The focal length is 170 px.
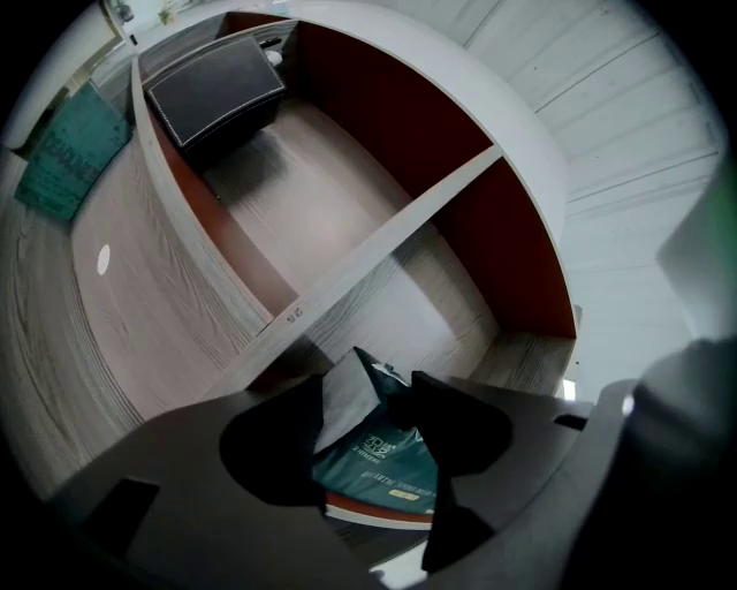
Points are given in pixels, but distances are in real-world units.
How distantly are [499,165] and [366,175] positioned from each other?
0.522 feet

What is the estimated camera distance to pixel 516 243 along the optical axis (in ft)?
0.490

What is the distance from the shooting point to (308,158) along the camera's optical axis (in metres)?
0.190

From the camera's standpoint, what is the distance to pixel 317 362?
0.597 feet

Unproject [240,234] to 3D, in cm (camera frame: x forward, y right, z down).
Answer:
(16.7, -14.6, -6.6)

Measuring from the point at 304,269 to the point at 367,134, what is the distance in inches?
7.79

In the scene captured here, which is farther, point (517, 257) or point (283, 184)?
point (283, 184)

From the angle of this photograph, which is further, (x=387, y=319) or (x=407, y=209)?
(x=387, y=319)

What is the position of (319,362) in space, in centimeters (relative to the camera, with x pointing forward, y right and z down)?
(18.3, -5.4, 7.8)

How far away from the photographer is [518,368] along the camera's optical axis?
18.3 cm

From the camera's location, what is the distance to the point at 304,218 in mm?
188

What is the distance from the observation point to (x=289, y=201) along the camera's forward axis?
7.23 inches

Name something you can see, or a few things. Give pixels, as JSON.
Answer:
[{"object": "pack", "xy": [380, 455]}]

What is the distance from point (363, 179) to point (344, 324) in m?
0.188

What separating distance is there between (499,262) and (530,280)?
44 mm

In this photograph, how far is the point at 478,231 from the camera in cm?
17.9

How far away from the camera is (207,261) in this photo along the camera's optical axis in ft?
0.168

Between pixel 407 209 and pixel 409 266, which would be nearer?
pixel 407 209
